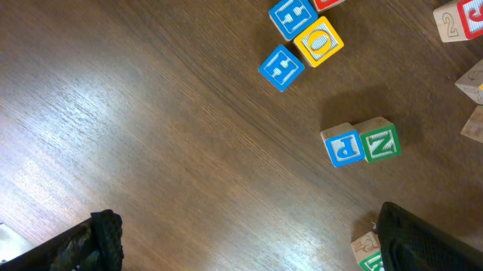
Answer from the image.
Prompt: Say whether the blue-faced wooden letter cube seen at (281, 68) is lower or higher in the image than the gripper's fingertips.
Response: higher

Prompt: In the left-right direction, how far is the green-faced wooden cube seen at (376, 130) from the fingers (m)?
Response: right: 0.120 metres

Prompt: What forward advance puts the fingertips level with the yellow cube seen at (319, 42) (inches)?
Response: 5.8 inches

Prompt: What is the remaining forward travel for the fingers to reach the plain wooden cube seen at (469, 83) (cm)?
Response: 13.7 centimetres

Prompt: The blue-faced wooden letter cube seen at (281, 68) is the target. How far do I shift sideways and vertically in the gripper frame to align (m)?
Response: right: 0.035 metres, up: 0.030 metres

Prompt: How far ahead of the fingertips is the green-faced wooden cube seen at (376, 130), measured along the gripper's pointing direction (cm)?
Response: 12.7 centimetres

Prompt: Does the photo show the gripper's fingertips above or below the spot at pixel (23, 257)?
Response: above

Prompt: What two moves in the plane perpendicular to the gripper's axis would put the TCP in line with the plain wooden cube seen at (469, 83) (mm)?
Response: right: 195 millimetres, up: 21 millimetres

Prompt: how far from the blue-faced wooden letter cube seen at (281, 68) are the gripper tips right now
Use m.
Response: 0.156 metres

